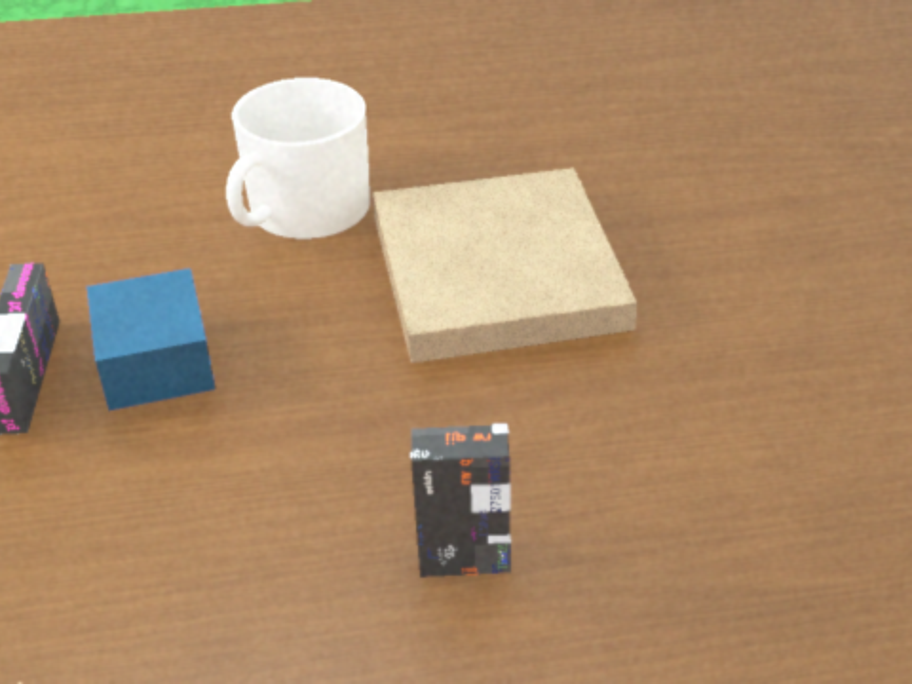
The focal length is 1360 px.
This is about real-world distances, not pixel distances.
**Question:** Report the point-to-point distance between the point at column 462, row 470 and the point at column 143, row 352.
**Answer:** 250 mm

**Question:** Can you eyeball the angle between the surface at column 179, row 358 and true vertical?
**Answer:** 0 degrees

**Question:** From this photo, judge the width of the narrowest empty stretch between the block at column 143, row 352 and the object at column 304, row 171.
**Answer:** 71 mm

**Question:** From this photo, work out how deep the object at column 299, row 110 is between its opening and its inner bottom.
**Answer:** 74 mm

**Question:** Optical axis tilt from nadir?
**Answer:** 50 degrees

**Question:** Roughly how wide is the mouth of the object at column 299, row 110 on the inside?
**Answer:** 88 mm

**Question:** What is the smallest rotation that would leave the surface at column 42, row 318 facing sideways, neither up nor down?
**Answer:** 0 degrees

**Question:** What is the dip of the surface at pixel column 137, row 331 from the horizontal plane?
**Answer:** 0 degrees

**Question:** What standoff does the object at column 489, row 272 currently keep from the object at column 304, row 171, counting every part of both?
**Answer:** 9 mm

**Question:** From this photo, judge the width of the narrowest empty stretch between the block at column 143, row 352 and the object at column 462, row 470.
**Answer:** 191 mm

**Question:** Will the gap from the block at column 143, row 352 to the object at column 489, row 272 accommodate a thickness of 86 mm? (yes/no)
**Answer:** Yes

